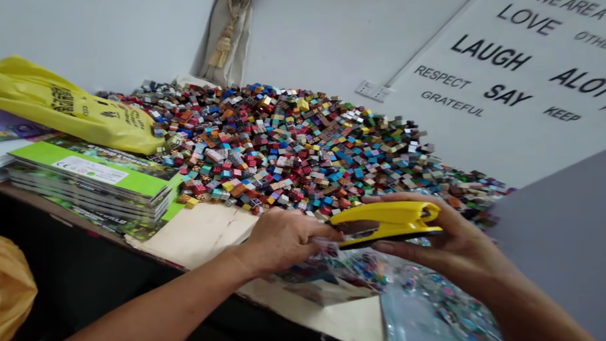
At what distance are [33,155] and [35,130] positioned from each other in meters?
0.106

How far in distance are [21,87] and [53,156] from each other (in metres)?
0.193

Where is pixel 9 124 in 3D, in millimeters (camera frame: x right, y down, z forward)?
(-544, -112, 262)

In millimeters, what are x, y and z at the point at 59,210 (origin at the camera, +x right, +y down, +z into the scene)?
(-409, 95, 271)

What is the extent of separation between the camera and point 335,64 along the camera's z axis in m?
1.189

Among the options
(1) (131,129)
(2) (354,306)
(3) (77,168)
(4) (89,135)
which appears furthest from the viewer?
(2) (354,306)

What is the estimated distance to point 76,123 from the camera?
30.6 centimetres

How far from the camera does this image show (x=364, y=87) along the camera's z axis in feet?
4.174

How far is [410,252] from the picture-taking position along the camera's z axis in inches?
9.44

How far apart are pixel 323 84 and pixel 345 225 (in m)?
1.206

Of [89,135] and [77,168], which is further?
[89,135]

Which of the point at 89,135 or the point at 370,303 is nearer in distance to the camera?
the point at 89,135

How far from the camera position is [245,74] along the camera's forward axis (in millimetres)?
1171

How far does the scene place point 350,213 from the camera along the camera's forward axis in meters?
0.287

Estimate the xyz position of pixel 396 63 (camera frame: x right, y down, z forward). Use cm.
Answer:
(44.4, -70.9, 119.9)

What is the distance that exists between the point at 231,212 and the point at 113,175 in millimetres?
265

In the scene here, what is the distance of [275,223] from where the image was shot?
262mm

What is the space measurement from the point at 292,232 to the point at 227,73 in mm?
1300

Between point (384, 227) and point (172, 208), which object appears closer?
point (384, 227)

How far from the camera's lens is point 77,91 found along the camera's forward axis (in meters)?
0.362

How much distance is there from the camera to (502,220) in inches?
30.72

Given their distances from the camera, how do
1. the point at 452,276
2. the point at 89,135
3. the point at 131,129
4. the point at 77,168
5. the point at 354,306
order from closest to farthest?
the point at 452,276
the point at 77,168
the point at 89,135
the point at 131,129
the point at 354,306

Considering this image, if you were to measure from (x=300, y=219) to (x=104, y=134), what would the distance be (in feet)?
1.448
